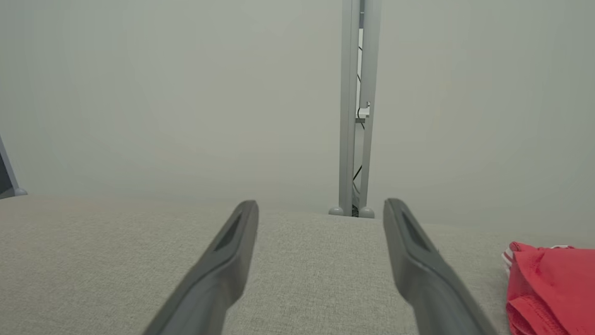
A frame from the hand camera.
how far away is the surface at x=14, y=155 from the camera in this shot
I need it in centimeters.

It's 89.2 centimeters away.

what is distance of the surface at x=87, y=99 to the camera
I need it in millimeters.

It's 800 millimeters away.

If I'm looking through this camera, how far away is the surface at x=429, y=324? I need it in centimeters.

Somewhere near 6.7 centimeters.

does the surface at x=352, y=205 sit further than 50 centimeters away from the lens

yep

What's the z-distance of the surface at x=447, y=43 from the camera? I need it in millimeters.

The depth is 618 millimeters.

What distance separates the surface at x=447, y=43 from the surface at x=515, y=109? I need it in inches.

I'd say 7.8 inches.

